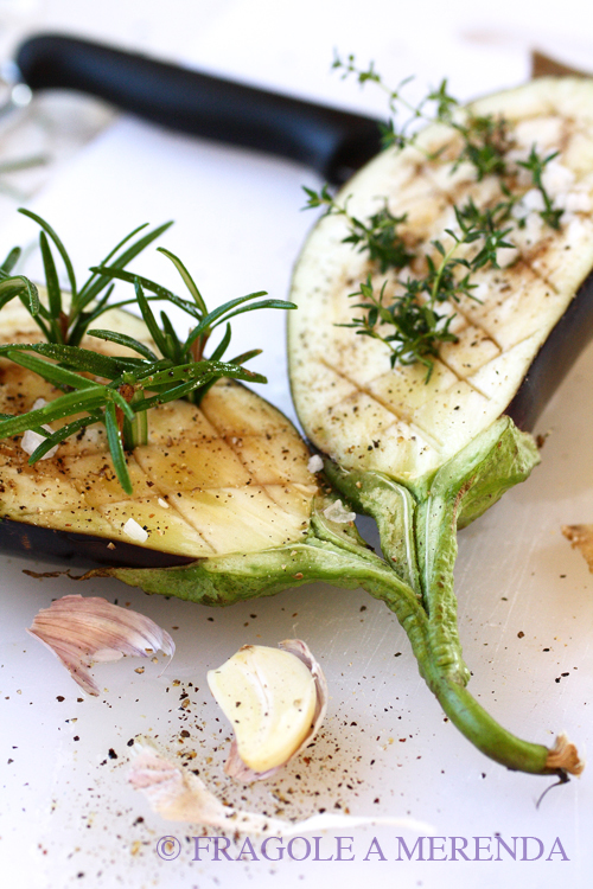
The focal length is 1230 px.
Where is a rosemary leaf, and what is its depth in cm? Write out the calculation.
Pixel: (116, 448)
Edge pixels: (107, 404), (127, 493)
Apparent size = √((127 - 107)² + (493 - 404)²) = 91 px
True size ≈ 1.7 cm
Distance from the camera = focal length × true size / apparent size = 1230 × 1.7 / 91 = 23.0 cm
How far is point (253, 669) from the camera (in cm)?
23.2
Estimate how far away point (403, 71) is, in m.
0.386
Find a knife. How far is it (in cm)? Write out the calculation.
Pixel: (201, 102)
Edge pixels: (19, 52), (375, 152)
Apparent size = √((375 - 19)² + (152 - 52)²) = 370 px
True size ≈ 10.8 cm
Distance from the camera = focal length × true size / apparent size = 1230 × 10.8 / 370 = 35.9 cm
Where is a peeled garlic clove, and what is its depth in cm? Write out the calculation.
Pixel: (269, 705)
Edge pixels: (252, 780), (282, 643)
Apparent size = √((282 - 252)² + (780 - 643)²) = 140 px
True size ≈ 2.6 cm
Distance from the camera = focal length × true size / apparent size = 1230 × 2.6 / 140 = 22.8 cm
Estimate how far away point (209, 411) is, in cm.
25.7
